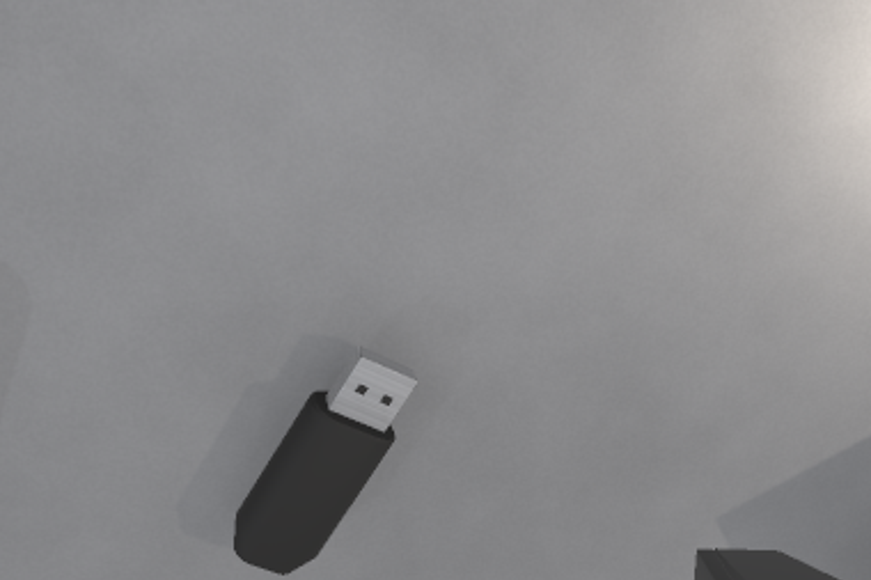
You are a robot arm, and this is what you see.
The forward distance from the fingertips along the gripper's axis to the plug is 2.2 in.
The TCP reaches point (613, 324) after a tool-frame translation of 1.9 in right, 0.5 in up and 2.9 in forward.
